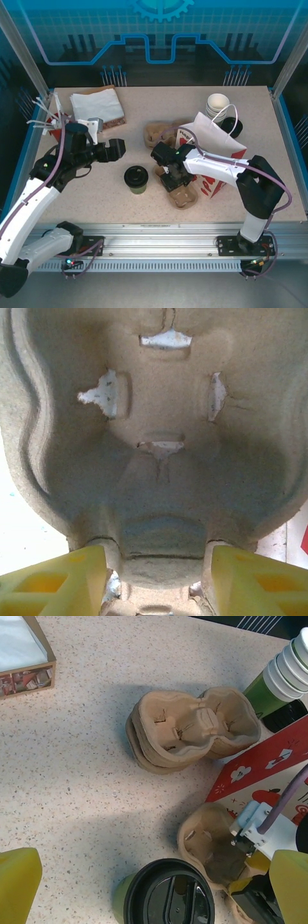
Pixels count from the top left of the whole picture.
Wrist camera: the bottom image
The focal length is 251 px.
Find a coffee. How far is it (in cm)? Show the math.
Position in the image: (169, 894)
Edge pixels: (126, 890), (210, 890)
Size in pixels = 210 − 126 = 84 px
Physical size ≈ 8.0 cm
Distance from the camera = focal length × physical size ÷ size in pixels = 251 × 8.0 ÷ 84 = 23.9 cm
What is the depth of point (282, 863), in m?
0.08
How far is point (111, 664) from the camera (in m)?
0.45
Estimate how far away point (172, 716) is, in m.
0.38
